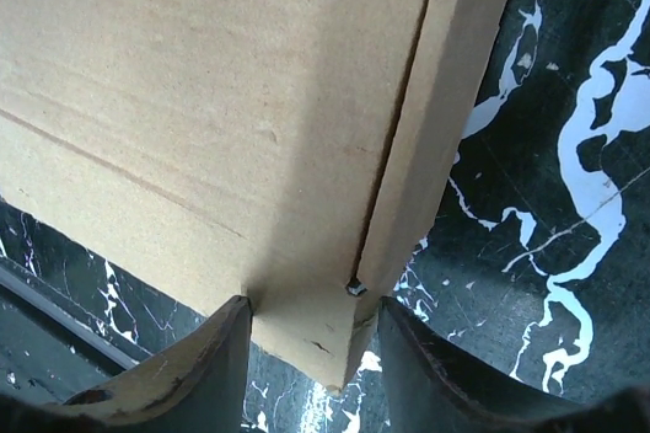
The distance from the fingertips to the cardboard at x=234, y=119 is 62mm.
